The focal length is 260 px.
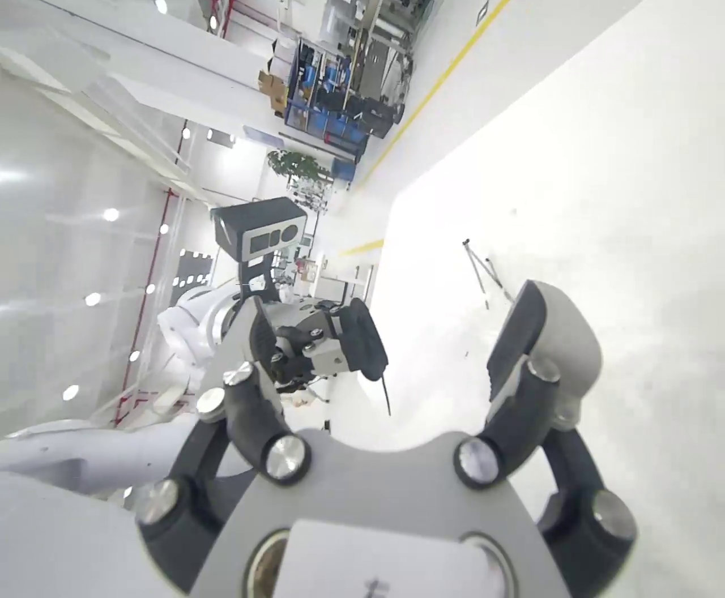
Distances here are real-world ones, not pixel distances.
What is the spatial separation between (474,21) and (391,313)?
8.647ft

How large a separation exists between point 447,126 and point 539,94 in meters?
2.065

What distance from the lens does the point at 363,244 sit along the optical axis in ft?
12.186

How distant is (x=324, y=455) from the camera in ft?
0.202

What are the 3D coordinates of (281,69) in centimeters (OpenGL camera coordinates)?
(-168.9, 346.7, -415.3)

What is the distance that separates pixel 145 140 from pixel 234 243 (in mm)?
6630

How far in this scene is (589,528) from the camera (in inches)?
2.21

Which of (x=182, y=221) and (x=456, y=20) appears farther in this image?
(x=182, y=221)

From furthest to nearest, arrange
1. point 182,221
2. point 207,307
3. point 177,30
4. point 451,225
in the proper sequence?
point 182,221, point 177,30, point 451,225, point 207,307

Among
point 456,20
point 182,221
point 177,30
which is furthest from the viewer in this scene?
point 182,221

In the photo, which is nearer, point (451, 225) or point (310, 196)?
point (451, 225)

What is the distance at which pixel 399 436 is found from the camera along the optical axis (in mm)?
456

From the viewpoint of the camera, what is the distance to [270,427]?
6.7cm

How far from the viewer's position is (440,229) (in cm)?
50.5

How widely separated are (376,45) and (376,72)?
1.020 ft

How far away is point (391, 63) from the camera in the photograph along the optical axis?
12.521 ft

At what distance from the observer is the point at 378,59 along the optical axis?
3604 mm

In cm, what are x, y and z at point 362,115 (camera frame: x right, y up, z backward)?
(-31.7, 242.2, -369.6)

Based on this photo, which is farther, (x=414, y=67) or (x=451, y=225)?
(x=414, y=67)

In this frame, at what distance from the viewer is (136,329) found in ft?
19.390

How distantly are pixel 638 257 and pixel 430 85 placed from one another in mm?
3184

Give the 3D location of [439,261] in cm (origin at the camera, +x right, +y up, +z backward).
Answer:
(10.5, 3.5, -48.4)

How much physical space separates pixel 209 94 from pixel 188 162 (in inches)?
104.57
